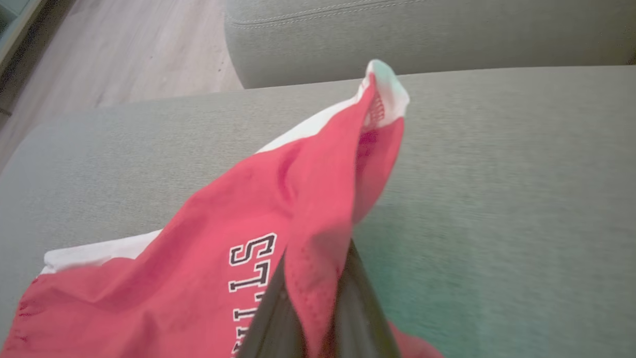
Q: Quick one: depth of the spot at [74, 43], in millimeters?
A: It's about 1452 mm away.
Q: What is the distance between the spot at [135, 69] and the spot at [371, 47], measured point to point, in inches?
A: 46 in
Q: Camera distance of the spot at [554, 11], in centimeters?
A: The depth is 26 cm.
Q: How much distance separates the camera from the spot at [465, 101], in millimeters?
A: The depth is 191 mm.
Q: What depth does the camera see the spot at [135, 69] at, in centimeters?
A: 110 cm.
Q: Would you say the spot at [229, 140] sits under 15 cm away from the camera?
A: No.
